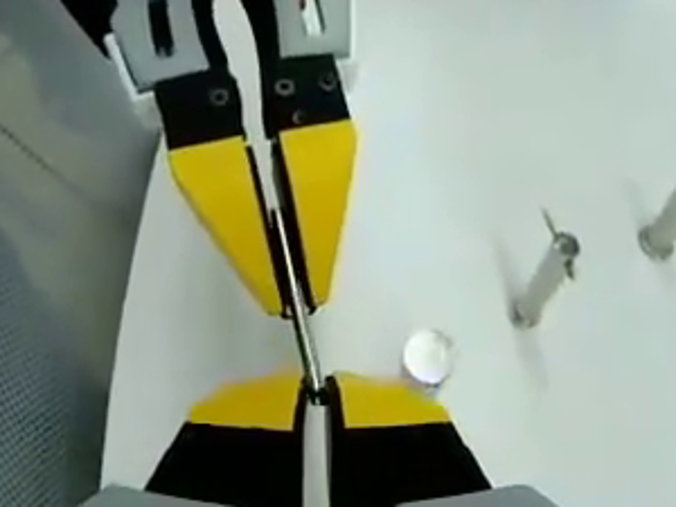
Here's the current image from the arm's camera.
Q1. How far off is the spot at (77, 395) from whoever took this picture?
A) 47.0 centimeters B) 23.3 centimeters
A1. B

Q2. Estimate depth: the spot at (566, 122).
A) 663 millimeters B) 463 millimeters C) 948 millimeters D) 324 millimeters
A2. D

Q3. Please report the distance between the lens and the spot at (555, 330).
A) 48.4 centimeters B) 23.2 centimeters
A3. B

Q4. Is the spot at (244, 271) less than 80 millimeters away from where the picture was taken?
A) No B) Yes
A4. A

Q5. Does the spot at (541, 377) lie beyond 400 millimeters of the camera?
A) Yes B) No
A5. B

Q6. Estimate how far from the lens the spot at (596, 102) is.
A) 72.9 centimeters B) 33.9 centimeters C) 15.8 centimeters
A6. B

